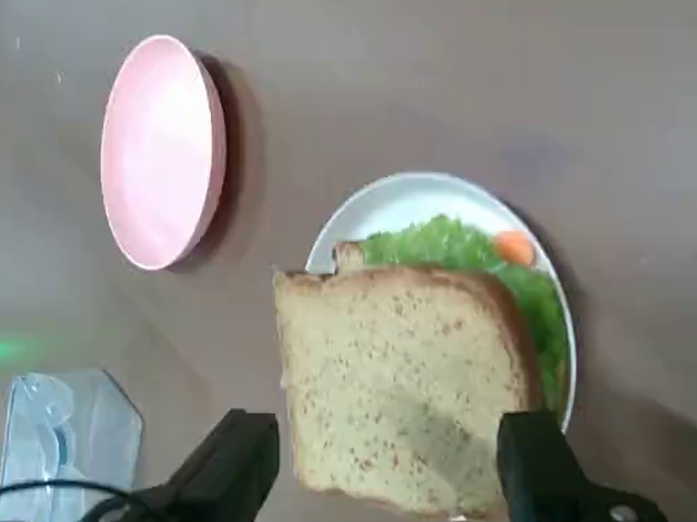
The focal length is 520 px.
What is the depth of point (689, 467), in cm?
21.6
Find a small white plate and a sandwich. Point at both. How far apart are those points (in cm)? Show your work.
Small white plate: at (392, 199), depth ~ 29.7 cm
Sandwich: at (400, 379), depth ~ 22.8 cm
Difference across the image ~ 8.7 cm
Depth difference = 29.7 - 22.8 = 6.9 cm
Straight-line distance = sqrt(difference across the image**2 + depth difference**2) = sqrt(8.7**2 + 6.9**2) = 11.1 cm
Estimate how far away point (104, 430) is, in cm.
50.1
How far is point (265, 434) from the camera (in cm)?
12.5
